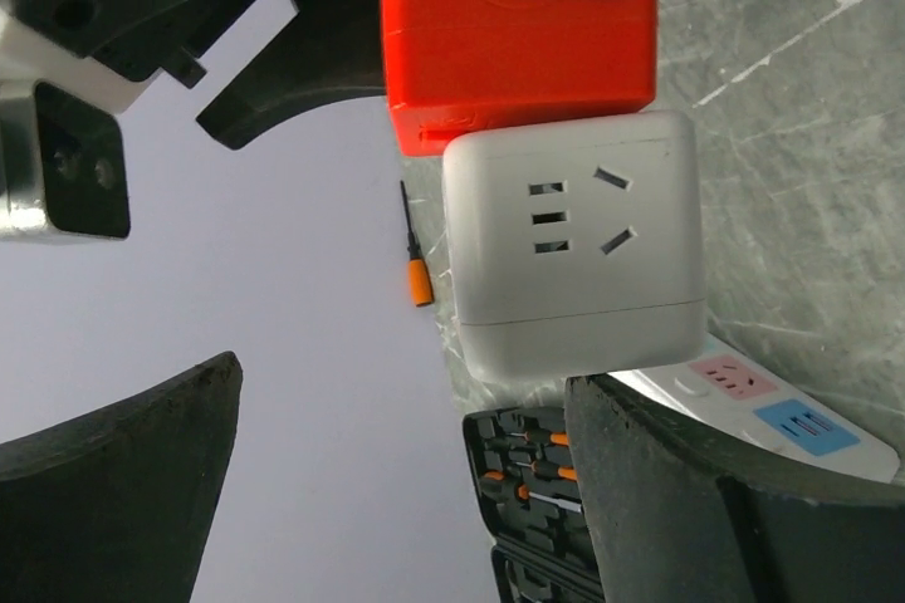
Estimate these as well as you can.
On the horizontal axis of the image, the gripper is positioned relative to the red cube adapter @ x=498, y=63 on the left.
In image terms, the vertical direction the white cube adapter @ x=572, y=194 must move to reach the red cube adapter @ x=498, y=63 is up.
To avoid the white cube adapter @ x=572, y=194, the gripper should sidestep left.
